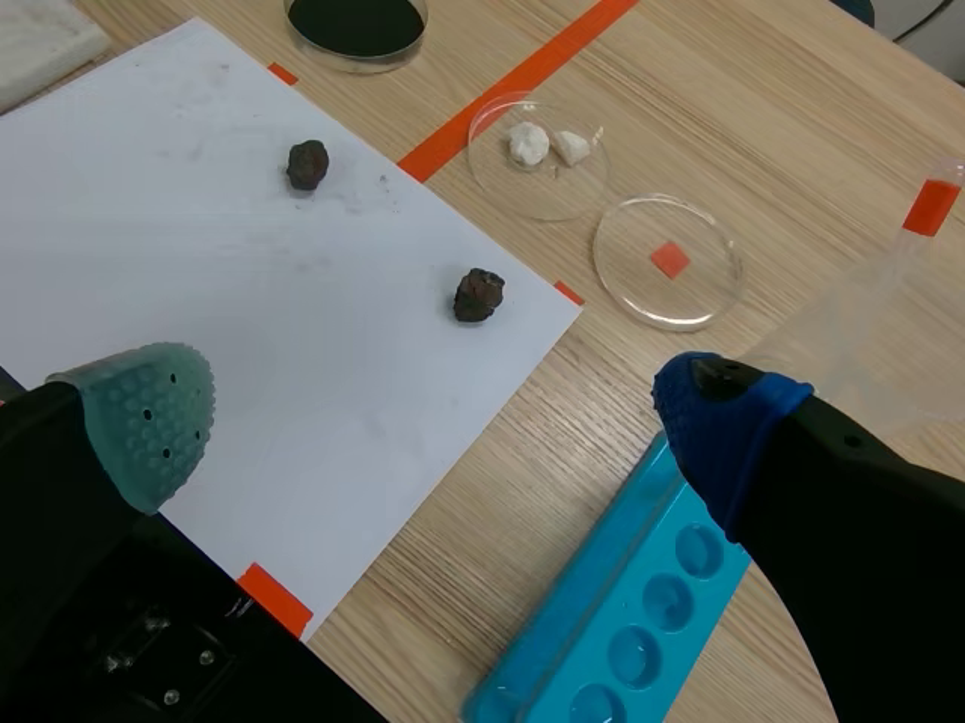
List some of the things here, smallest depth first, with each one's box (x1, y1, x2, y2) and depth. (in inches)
white paper sheet: [0, 21, 577, 637]; 11.7 in
dark brown rock: [454, 268, 505, 322]; 11.7 in
dark brown rock: [286, 140, 330, 191]; 12.3 in
white rock: [508, 122, 550, 167]; 13.7 in
clear petri dish: [593, 194, 743, 331]; 13.8 in
clear petri dish: [467, 95, 609, 221]; 14.0 in
white rock: [553, 131, 591, 167]; 14.0 in
clear plastic bag: [742, 160, 965, 435]; 14.0 in
petri dish with black powder: [283, 0, 428, 74]; 14.6 in

